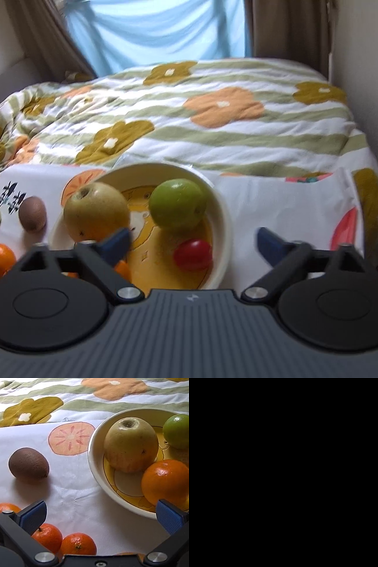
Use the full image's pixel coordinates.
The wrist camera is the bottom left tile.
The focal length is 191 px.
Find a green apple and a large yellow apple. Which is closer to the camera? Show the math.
Green apple: at (179, 431), depth ≈ 25.8 cm
Large yellow apple: at (131, 445), depth ≈ 21.9 cm
Comparison: 21.9 < 25.8
Answer: large yellow apple
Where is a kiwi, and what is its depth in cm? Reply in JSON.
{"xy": [28, 463], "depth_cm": 24.0}
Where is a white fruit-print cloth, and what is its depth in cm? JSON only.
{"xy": [73, 491], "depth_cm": 24.6}
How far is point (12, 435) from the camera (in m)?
0.323
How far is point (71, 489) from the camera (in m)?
0.248
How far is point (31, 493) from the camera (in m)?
0.243
